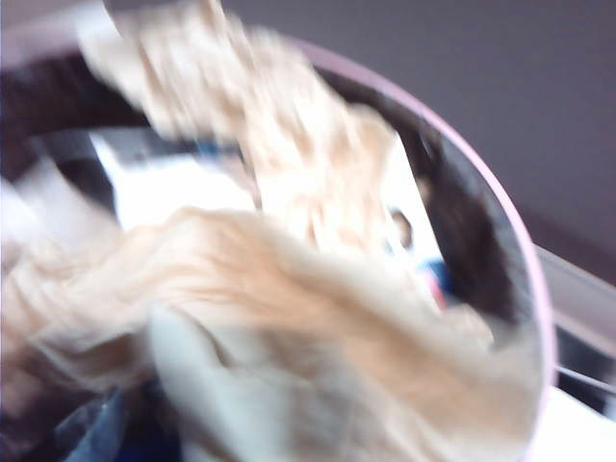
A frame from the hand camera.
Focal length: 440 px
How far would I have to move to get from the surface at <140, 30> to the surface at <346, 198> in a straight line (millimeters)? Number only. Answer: 118
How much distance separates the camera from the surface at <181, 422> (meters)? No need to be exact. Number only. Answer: 0.11
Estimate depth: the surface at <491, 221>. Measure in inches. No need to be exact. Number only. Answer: 6
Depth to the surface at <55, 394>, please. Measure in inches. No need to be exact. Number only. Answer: 5
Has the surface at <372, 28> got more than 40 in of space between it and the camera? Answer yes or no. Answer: No.
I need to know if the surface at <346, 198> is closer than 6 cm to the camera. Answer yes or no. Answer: No.
